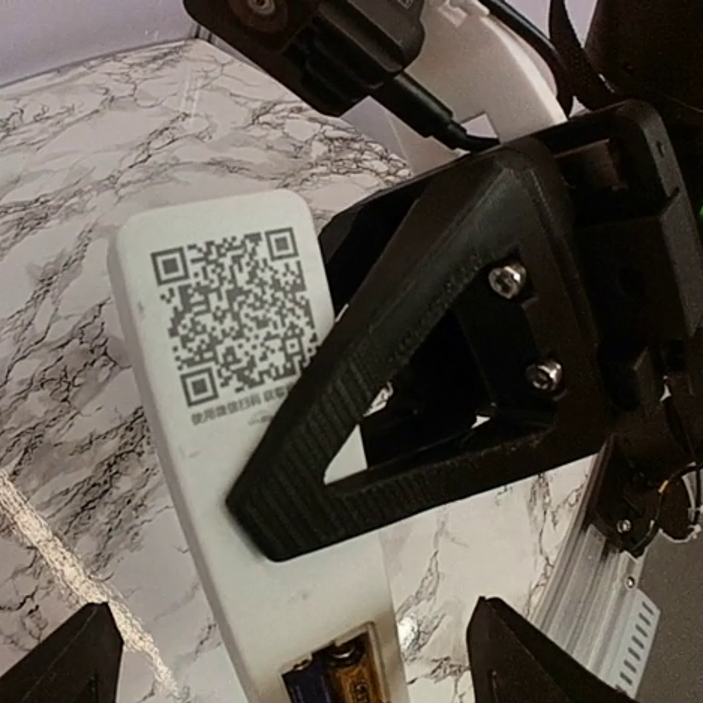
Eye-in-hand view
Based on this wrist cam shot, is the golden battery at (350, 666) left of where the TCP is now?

Nope

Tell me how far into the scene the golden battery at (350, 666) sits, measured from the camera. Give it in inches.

It's about 3.8in away.

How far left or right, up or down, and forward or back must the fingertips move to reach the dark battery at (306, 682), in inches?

It's 0.1in to the right, 0.5in down and 0.2in back.

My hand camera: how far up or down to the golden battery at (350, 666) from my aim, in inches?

Target offset 0.5in down.

